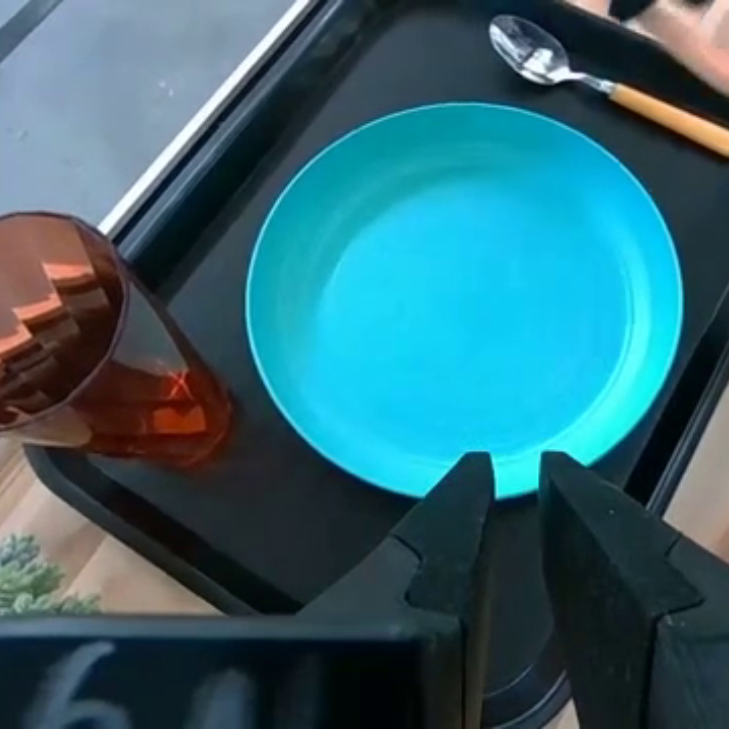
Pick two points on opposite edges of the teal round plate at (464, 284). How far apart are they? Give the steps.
True size ≈ 25.2 cm
Edge pixels: (248, 295), (681, 304)
Size in pixels = √((681 - 248)² + (304 - 295)²) = 433 px
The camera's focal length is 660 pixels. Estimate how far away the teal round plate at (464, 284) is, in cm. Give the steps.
Depth = focal length · true size / size in pixels = 660 · 25.2 / 433 = 38.4 cm
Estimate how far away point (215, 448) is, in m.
0.38
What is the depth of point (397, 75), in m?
0.47
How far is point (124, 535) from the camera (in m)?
0.35
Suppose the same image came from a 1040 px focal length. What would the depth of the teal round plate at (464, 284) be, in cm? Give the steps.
Depth = focal length · true size / size in pixels = 1040 · 25.2 / 433 = 60.5 cm
